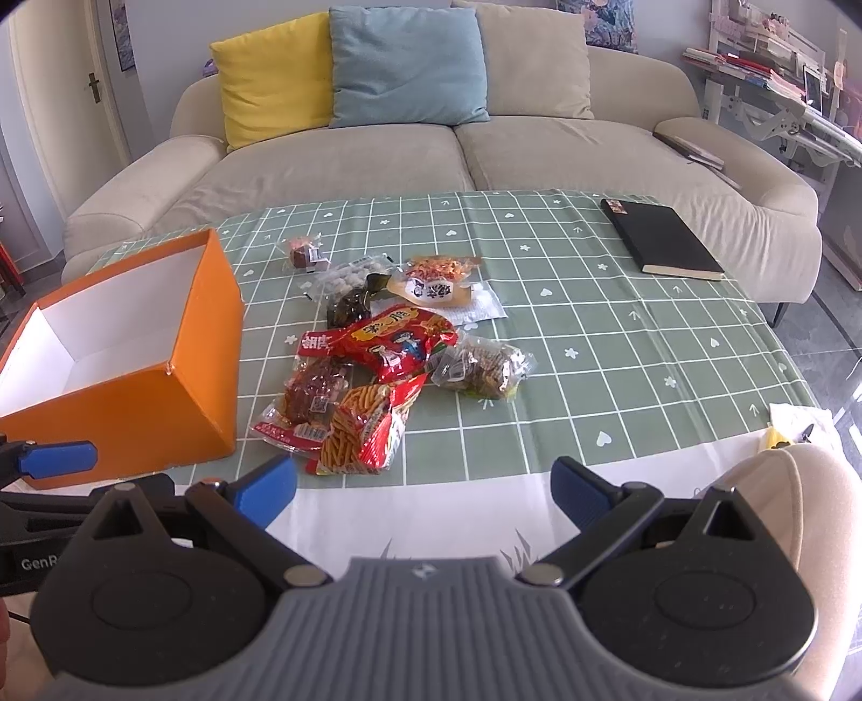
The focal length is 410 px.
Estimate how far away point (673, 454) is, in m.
0.293
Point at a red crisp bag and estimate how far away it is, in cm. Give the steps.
Position in the image: (396, 342)
Endpoints: (355, 361), (448, 321)
Span in pixels = sqrt((448 - 355)**2 + (361 - 321)**2) = 101 px
True span ~ 8.6 cm
Distance = focal length * true span / span in pixels = 410 * 8.6 / 101 = 34.9 cm
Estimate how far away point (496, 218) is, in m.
0.572
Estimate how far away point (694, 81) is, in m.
1.050
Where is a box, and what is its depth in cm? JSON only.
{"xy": [124, 361], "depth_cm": 40.6}
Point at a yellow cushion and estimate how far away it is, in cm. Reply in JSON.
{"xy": [273, 71], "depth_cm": 90.4}
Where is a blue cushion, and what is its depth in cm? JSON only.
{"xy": [402, 64], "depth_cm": 87.5}
